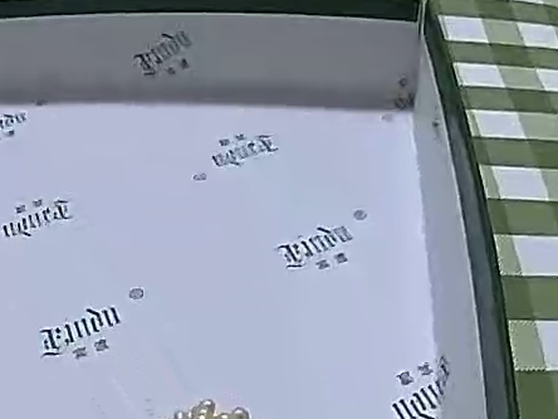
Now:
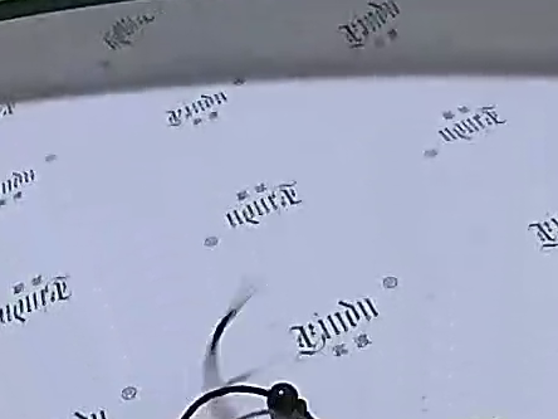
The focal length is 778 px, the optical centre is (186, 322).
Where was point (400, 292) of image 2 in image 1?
[143, 302]
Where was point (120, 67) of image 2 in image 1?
out of view
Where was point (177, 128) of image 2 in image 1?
out of view
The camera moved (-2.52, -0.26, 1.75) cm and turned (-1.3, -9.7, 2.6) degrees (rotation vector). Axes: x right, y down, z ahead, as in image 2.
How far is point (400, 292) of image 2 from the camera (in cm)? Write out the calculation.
In image 1: (143, 302)
Lens distortion: too large to triangulate
Depth: about 16.0 cm
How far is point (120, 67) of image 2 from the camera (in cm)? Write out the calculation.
In image 1: out of view, so can't triangulate
Depth: about 23.3 cm
